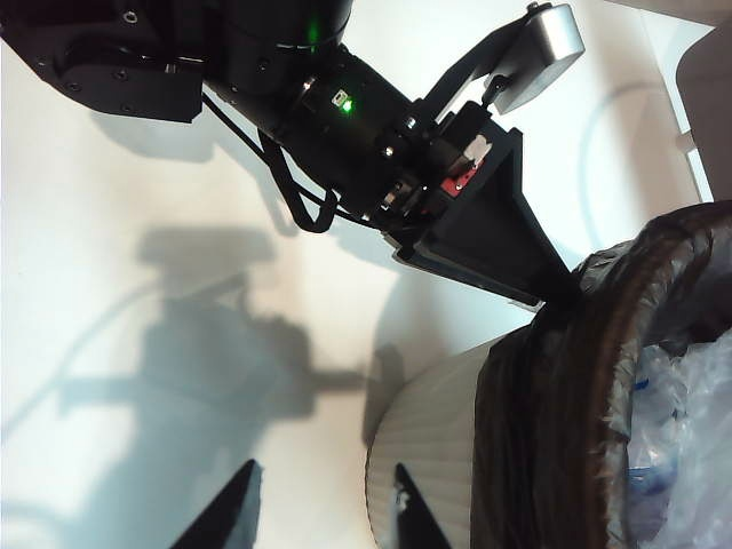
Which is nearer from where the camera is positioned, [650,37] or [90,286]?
[90,286]

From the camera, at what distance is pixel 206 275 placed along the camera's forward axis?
38.2 centimetres

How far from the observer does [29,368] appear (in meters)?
0.324

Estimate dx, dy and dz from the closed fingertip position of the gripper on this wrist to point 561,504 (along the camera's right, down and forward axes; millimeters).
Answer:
(64, 31, 57)

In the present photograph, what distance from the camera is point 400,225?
22.3 cm

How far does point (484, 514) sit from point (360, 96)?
172 mm

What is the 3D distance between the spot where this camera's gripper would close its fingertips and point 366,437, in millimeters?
306

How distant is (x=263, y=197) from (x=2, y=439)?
0.234 m

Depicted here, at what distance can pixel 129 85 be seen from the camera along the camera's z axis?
219 mm

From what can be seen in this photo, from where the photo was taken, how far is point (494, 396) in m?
0.207

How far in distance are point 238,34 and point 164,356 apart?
0.770 feet

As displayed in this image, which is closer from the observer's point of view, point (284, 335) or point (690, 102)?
point (284, 335)

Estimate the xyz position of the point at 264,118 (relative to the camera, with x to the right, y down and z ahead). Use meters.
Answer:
(-0.047, -0.067, 0.227)

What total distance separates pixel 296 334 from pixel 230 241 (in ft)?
0.284

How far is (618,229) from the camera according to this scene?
546 mm

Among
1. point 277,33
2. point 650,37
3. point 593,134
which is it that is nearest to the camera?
point 277,33

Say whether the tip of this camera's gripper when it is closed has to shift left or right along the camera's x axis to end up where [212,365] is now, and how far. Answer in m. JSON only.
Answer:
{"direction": "left", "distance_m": 0.103}

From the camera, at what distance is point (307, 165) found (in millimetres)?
234

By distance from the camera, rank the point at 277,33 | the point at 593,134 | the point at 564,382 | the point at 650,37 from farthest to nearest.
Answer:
the point at 650,37 → the point at 593,134 → the point at 277,33 → the point at 564,382

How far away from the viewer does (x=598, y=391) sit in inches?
6.19

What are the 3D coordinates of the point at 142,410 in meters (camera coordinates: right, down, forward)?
(-0.150, 0.090, 0.341)

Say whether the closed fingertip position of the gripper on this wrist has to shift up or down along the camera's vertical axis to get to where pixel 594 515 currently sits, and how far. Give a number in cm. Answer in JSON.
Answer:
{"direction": "down", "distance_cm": 3.0}

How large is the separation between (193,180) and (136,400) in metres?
0.166

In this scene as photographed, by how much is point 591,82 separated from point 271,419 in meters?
0.510

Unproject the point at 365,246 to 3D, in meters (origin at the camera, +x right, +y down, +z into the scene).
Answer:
(-0.006, -0.022, 0.436)

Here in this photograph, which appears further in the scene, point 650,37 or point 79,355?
point 650,37

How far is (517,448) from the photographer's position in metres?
0.184
